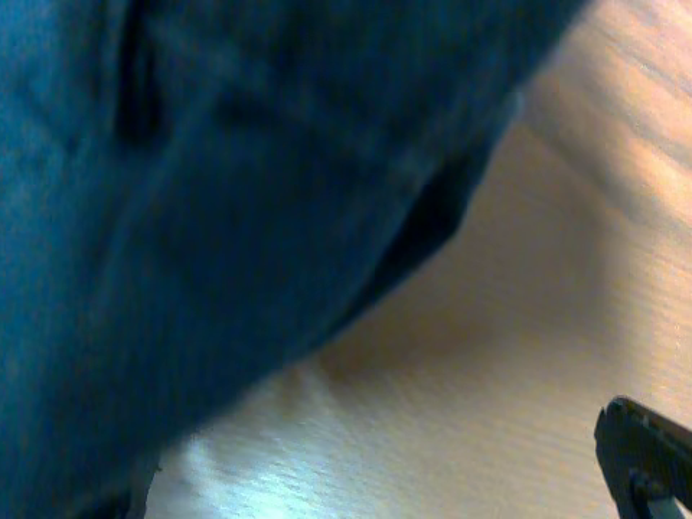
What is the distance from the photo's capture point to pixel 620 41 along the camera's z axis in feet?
0.37

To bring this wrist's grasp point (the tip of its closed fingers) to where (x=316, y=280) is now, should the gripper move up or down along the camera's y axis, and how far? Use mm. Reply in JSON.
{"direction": "up", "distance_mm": 29}

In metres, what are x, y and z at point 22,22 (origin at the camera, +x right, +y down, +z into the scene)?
(-0.062, -0.045, 0.094)

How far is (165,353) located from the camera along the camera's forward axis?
0.325ft

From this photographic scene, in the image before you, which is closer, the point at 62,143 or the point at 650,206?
the point at 62,143

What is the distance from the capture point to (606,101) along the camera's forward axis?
0.11 meters

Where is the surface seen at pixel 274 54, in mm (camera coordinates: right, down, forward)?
(-15, -44, 100)

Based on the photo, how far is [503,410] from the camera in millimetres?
116

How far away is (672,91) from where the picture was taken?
0.386 feet

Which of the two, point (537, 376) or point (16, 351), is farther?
point (537, 376)

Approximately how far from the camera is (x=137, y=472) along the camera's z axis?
0.09m

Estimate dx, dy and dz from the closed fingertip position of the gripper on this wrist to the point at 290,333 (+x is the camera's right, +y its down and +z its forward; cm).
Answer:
(-1.8, -1.8, 0.8)

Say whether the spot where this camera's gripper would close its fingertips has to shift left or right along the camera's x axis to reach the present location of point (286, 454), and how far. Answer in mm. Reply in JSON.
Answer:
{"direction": "left", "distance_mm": 19}

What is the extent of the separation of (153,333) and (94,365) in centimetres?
1.3

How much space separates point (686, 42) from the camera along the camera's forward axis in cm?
11.7

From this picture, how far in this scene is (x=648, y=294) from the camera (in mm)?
121

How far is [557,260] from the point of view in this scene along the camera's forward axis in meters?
0.12

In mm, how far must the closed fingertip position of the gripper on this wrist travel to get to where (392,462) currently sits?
23

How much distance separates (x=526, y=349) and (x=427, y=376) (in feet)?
0.09

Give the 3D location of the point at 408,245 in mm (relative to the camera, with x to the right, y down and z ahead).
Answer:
(15, -3, 108)

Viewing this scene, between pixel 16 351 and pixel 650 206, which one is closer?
pixel 16 351

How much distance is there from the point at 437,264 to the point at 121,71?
78 millimetres

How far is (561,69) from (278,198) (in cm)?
7.6

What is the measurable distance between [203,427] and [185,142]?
0.198 feet

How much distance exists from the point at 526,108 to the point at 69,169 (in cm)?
10.1
